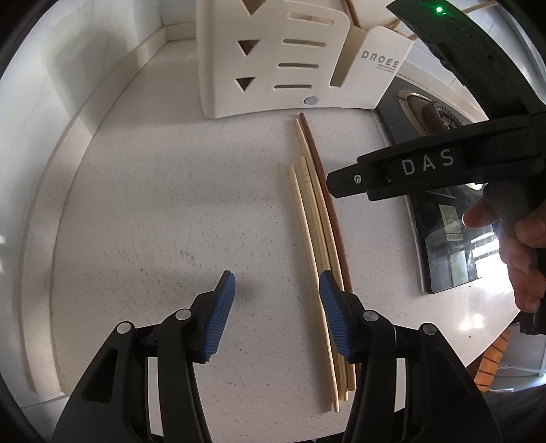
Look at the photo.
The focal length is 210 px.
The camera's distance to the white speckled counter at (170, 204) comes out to 5.6 inches.
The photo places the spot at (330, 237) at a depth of 6.0 inches.
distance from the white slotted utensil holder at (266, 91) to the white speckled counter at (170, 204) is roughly 5.0 inches
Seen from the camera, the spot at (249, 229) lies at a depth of 5.8 inches.
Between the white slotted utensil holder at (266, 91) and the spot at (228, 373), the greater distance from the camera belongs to the white slotted utensil holder at (266, 91).
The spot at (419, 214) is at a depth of 6.9 inches.
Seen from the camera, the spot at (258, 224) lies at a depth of 5.8 inches.
